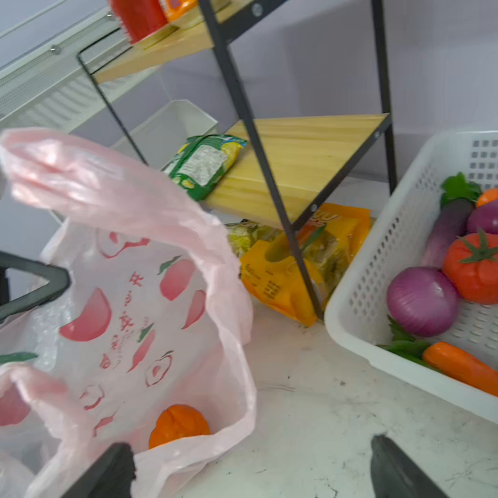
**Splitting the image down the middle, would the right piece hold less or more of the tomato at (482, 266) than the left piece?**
more

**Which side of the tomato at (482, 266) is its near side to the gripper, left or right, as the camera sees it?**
left

